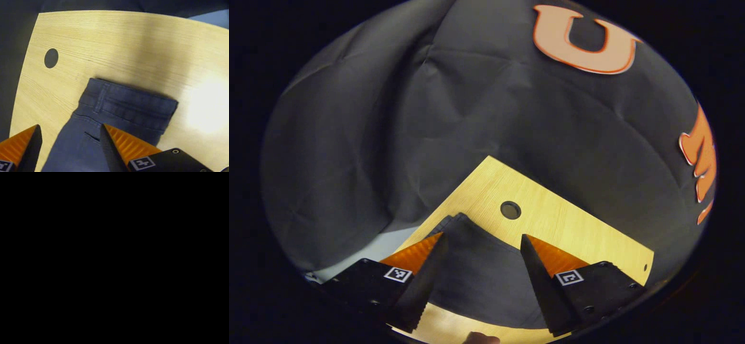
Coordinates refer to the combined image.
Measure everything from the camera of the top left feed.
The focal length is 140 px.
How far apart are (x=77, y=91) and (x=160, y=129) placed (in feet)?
0.623

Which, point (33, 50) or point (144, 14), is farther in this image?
point (33, 50)

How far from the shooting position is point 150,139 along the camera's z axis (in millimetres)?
215

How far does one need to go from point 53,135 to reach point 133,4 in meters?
0.704

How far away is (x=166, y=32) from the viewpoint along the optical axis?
0.735 ft

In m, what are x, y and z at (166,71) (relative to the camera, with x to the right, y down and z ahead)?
(0.089, -0.023, 0.226)

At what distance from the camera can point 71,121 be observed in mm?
294

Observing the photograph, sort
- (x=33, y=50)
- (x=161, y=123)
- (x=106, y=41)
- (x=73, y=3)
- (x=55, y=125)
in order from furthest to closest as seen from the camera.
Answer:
(x=73, y=3)
(x=33, y=50)
(x=55, y=125)
(x=106, y=41)
(x=161, y=123)

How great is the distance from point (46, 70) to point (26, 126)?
22.7 centimetres

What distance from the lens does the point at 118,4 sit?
552mm

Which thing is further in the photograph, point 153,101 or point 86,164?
point 86,164

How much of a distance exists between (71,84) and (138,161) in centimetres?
25.6

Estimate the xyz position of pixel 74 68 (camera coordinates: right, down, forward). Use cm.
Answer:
(-8.8, -4.4, 30.2)

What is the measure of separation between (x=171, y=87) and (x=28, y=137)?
8.32 inches

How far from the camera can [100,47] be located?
27.8 cm

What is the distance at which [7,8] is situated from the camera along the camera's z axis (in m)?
0.233

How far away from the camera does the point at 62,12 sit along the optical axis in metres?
0.327

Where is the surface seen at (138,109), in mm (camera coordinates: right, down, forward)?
(43, 43, 234)

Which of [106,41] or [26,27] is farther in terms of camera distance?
[26,27]

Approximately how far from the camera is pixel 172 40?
8.68 inches

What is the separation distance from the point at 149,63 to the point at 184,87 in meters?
0.076

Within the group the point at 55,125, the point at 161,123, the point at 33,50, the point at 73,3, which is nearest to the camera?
the point at 161,123

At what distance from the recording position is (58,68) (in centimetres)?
32.4
